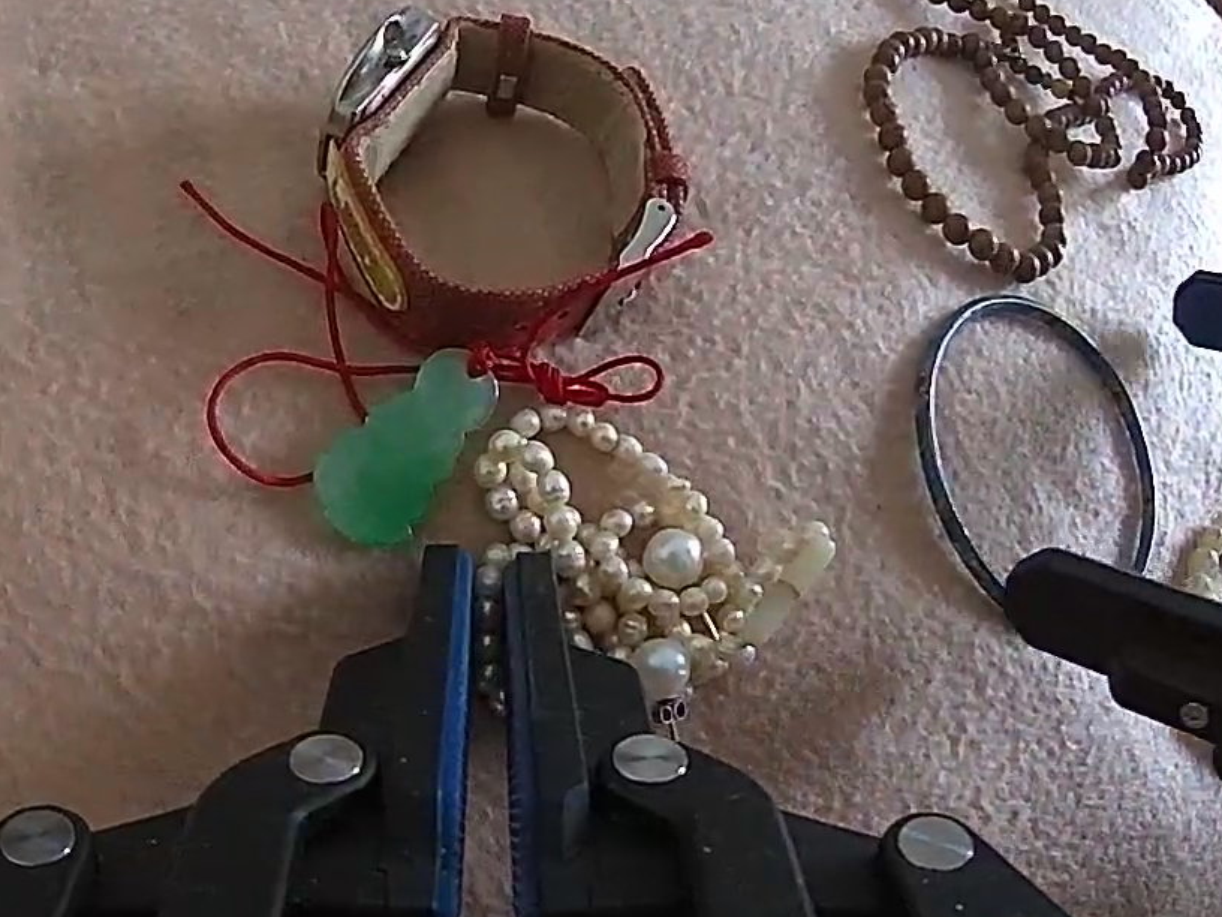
> Along its longest axis, how long is the green jade pendant at (396,471)? [mm]
31
> From the green jade pendant at (396,471), how far is the red-strap watch at (491,162)? [mm]
62
> How wide should I open the fingers to get around the green jade pendant at (396,471)? [mm]
14
